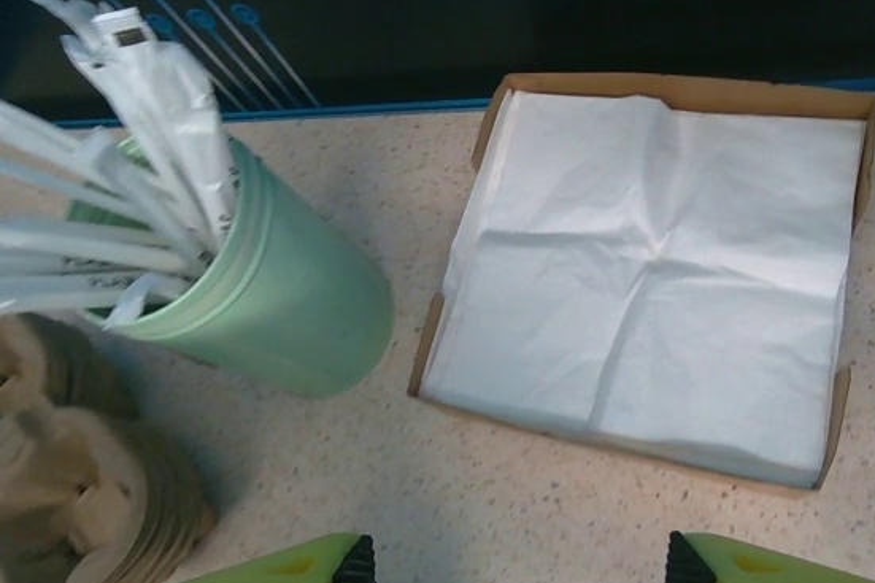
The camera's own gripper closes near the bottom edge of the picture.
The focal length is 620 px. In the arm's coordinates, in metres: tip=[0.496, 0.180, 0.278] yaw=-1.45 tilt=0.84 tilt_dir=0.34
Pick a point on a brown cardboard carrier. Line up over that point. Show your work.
Brown cardboard carrier: at (683, 92)
Going straight down, the gripper lands at: (637, 562)
Error right in the picture: about 0.050 m
Error up in the picture: about 0.251 m
Picture right, in the arm's axes = (cos(yaw), sin(yaw)) = (cos(-1.45), sin(-1.45)) = (0.121, -0.993)
Picture up, in the arm's axes = (-sin(yaw), cos(yaw)) = (0.993, 0.121)
Move = error right * picture right + error up * picture up = 0.050 * (0.121, -0.993) + 0.251 * (0.993, 0.121) = (0.255, -0.019) m
Goal = tip + move = (0.496, 0.180) + (0.255, -0.019) = (0.751, 0.161) m
Distance to move = sqrt(0.255^2 + (-0.019)^2) = 0.256 m
Already lined up (within 0.02 m)? 0.256 >= 0.02, so no
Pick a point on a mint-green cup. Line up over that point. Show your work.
Mint-green cup: at (288, 310)
Going straight down, the gripper lands at: (637, 562)
Error right in the picture: about -0.159 m
Error up in the picture: about 0.123 m
Picture right, in the arm's axes = (cos(yaw), sin(yaw)) = (cos(-1.45), sin(-1.45)) = (0.121, -0.993)
Picture up, in the arm's axes = (-sin(yaw), cos(yaw)) = (0.993, 0.121)
Move = error right * picture right + error up * picture up = -0.159 * (0.121, -0.993) + 0.123 * (0.993, 0.121) = (0.103, 0.173) m
Goal = tip + move = (0.496, 0.180) + (0.103, 0.173) = (0.599, 0.353) m
Distance to move = sqrt(0.103^2 + 0.173^2) = 0.201 m
Already lined up (within 0.02 m)? 0.201 >= 0.02, so no
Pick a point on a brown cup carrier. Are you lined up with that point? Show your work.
Brown cup carrier: at (104, 509)
Going straight down, the gripper lands at: (637, 562)
Error right in the picture: about -0.306 m
Error up in the picture: about 0.032 m
Picture right, in the arm's axes = (cos(yaw), sin(yaw)) = (cos(-1.45), sin(-1.45)) = (0.121, -0.993)
Picture up, in the arm's axes = (-sin(yaw), cos(yaw)) = (0.993, 0.121)
Move = error right * picture right + error up * picture up = -0.306 * (0.121, -0.993) + 0.032 * (0.993, 0.121) = (-0.005, 0.308) m
Goal = tip + move = (0.496, 0.180) + (-0.005, 0.308) = (0.491, 0.488) m
Distance to move = sqrt((-0.005)^2 + 0.308^2) = 0.308 m
Lined up (within 0.02 m)? 0.308 >= 0.02, so no
